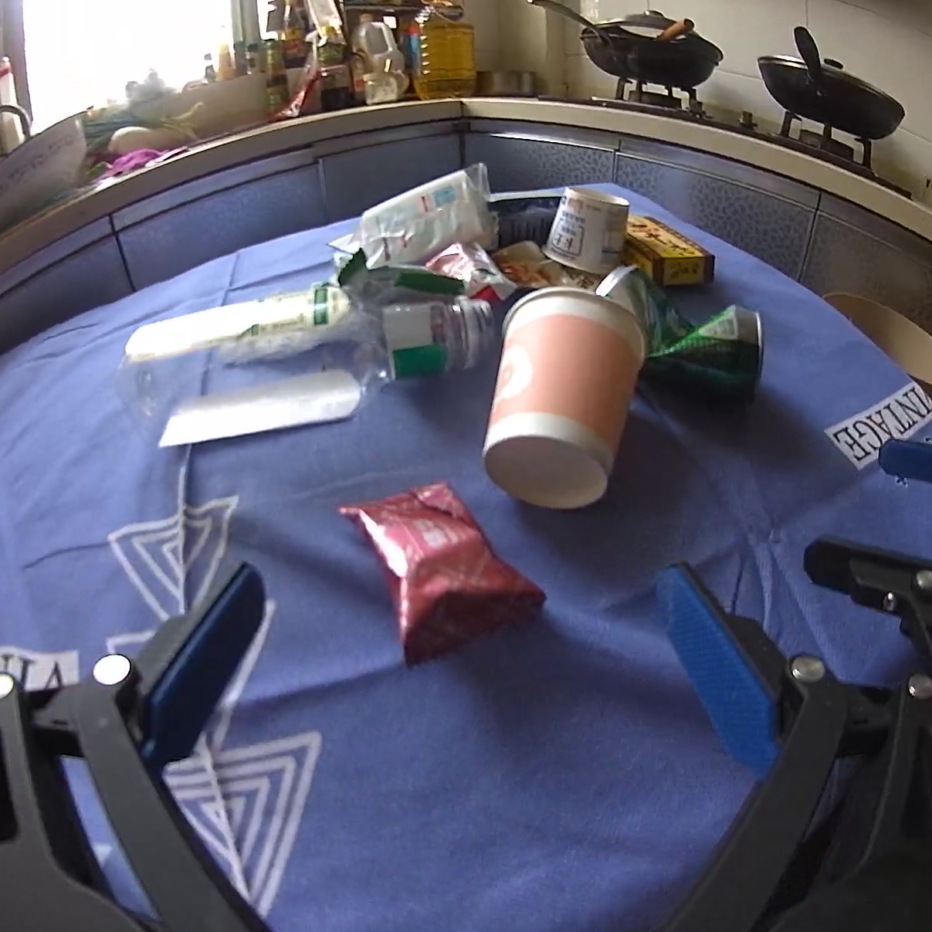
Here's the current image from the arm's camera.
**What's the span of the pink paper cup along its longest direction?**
0.101 m

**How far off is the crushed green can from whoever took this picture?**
0.223 m

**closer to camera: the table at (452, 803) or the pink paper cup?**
The table

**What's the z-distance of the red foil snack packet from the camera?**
0.157 m

